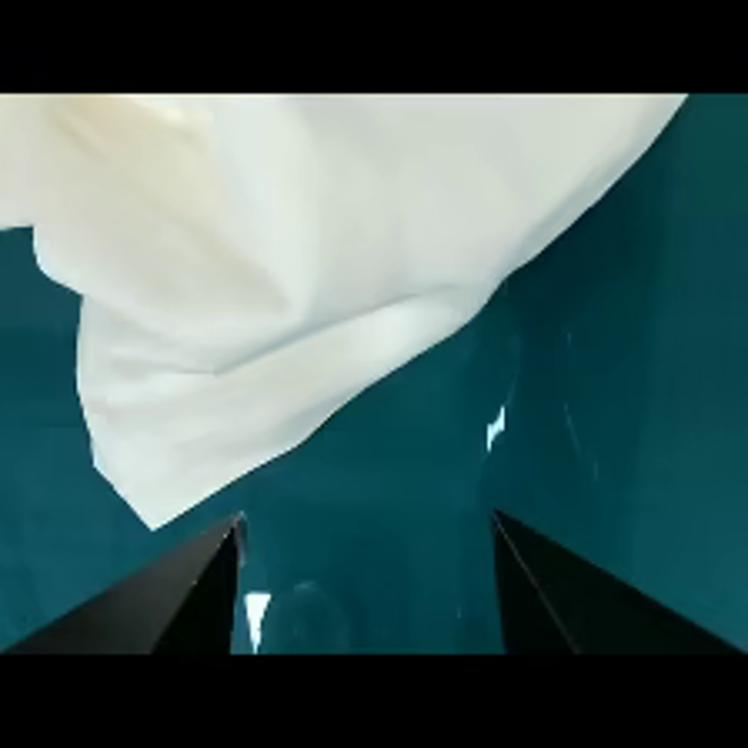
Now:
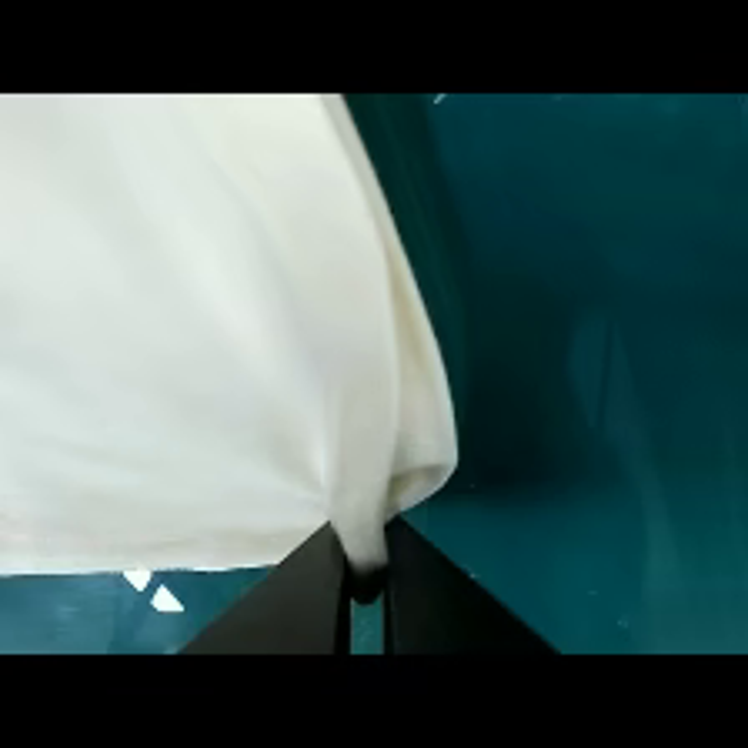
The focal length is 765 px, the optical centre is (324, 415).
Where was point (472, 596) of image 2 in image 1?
on the gripper
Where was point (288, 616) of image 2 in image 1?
on the gripper
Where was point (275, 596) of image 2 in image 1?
on the gripper
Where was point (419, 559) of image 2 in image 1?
on the gripper
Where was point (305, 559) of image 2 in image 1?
on the gripper
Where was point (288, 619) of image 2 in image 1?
on the gripper
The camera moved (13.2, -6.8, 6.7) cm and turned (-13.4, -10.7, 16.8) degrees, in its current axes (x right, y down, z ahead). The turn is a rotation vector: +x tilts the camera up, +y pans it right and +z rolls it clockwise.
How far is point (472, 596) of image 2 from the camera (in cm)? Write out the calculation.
Match in image 1: it moves with the camera, so can't triangulate
Depth by eye ≈ 12.2 cm
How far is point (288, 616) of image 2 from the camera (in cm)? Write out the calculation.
Match in image 1: it moves with the camera, so can't triangulate
Depth by eye ≈ 11.7 cm
